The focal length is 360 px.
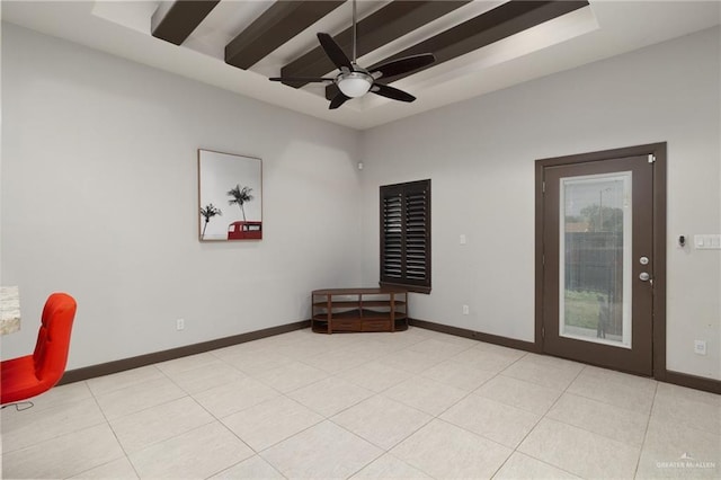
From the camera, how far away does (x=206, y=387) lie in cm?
322

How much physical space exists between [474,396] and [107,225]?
3.71 meters

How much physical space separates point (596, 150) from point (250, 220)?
3.94 meters

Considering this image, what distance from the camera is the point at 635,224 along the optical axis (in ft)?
11.3

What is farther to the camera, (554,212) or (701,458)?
(554,212)

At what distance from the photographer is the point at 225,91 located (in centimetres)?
439

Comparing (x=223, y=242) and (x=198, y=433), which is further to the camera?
(x=223, y=242)

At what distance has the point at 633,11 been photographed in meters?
2.85

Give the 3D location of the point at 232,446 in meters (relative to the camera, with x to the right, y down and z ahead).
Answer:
(-0.81, 1.32, 2.31)

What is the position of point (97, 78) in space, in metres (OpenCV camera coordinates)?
(-2.50, -1.53, 3.45)

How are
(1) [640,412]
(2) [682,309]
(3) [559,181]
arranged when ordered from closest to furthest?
1. (1) [640,412]
2. (2) [682,309]
3. (3) [559,181]

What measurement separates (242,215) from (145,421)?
2.49 m

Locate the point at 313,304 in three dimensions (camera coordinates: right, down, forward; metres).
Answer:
(-0.66, 0.92, 5.15)

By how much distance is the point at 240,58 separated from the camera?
11.8 ft

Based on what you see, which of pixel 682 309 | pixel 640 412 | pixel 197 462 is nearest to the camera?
pixel 197 462

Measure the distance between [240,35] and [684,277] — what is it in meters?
4.58

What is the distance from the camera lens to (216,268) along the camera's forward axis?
4312mm

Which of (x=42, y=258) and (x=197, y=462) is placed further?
(x=42, y=258)

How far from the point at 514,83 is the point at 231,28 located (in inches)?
123

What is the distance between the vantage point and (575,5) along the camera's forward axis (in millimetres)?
2861

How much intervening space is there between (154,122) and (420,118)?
3.38 meters

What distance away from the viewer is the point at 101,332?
3.46 m

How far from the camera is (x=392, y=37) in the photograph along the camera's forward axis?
3.31m
